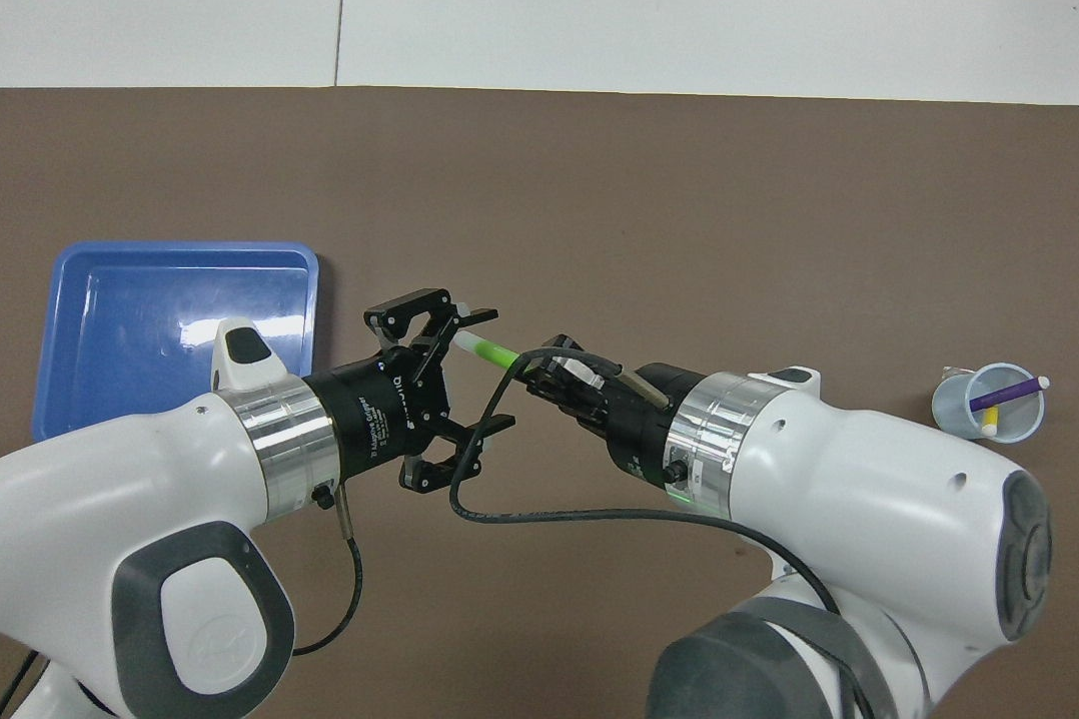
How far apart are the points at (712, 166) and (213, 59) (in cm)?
69.5
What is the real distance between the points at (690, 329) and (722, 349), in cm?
4.9
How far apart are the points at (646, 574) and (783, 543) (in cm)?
53.0
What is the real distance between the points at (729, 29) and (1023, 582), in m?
0.865
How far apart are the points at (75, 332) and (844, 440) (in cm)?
97.5
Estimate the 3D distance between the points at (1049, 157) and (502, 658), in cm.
96.6
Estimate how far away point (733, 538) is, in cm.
85.3
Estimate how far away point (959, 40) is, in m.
0.953
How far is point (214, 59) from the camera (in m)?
0.936
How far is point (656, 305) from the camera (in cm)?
89.4
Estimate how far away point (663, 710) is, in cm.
30.1
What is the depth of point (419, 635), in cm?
82.6
